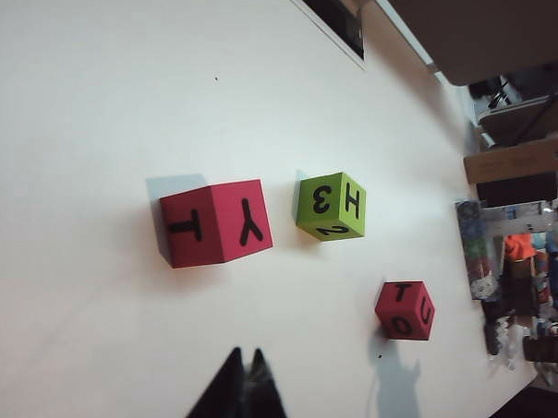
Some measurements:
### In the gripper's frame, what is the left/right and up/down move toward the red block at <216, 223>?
Shift 0.04 metres left and 0.06 metres down.

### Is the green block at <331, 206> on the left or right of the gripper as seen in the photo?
The green block at <331, 206>? right.

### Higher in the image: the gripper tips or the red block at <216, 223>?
The red block at <216, 223> is higher in the image.

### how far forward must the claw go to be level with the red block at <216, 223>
0.15 metres forward.

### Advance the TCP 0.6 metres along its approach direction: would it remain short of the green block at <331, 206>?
Nope

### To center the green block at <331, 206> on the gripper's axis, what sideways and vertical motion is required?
Shift 0.05 metres right and 0.12 metres down.

